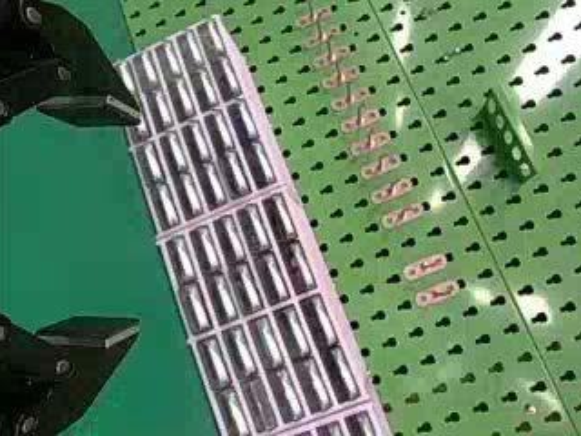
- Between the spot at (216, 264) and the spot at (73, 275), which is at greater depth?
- The spot at (216, 264).
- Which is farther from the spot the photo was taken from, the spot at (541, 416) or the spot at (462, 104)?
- The spot at (462, 104).
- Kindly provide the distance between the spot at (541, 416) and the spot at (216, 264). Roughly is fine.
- 58cm.
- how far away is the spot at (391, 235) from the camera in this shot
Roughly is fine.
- 71cm.
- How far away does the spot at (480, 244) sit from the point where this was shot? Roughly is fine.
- 67cm.
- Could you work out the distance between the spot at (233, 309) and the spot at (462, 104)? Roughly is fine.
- 55cm.
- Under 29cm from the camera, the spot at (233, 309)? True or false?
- False.
